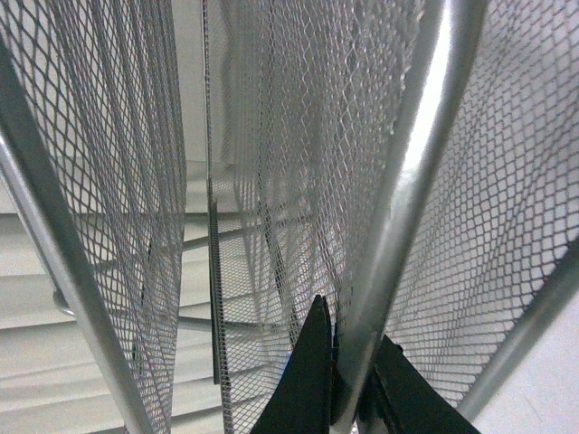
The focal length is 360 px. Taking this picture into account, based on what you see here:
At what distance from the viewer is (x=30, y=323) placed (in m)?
0.476

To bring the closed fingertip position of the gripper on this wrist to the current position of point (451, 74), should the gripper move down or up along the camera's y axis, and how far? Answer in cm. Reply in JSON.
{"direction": "up", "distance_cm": 4.5}

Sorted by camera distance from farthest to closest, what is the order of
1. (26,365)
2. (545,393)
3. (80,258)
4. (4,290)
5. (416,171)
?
(26,365) → (4,290) → (545,393) → (80,258) → (416,171)

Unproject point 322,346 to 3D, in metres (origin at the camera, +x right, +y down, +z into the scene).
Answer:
(0.007, 0.026, 0.075)

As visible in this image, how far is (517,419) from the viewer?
16.4 cm

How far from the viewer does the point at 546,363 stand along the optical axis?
0.478 feet

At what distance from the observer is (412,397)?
0.211 feet

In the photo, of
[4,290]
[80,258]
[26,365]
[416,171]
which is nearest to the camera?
[416,171]

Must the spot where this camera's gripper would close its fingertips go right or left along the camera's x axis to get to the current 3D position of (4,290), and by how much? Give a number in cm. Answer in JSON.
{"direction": "left", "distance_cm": 35.8}

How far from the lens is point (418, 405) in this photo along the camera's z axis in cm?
6.3

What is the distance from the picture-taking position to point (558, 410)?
14.5 cm

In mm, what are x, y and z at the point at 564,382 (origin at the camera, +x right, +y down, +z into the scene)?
(108, 64, 141)

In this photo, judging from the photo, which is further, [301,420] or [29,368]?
[29,368]

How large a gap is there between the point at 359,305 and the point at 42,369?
2.085 feet

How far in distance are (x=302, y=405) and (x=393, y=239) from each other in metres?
0.033

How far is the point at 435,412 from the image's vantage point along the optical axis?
0.201 ft

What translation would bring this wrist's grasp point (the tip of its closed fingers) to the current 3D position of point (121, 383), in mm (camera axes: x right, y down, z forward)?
(-57, 25, 4)

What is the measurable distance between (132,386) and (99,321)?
0.031 meters

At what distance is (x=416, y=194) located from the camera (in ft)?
0.200

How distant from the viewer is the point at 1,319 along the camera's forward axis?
0.461 meters

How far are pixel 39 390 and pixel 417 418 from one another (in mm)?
683

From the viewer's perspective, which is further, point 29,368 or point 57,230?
point 29,368

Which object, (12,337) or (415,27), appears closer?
(415,27)

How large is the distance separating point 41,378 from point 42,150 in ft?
2.061

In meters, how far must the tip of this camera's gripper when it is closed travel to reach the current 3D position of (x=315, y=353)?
0.027

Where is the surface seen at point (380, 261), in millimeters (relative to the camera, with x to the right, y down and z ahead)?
(17, 7, 66)

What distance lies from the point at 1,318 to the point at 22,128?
1.729 ft
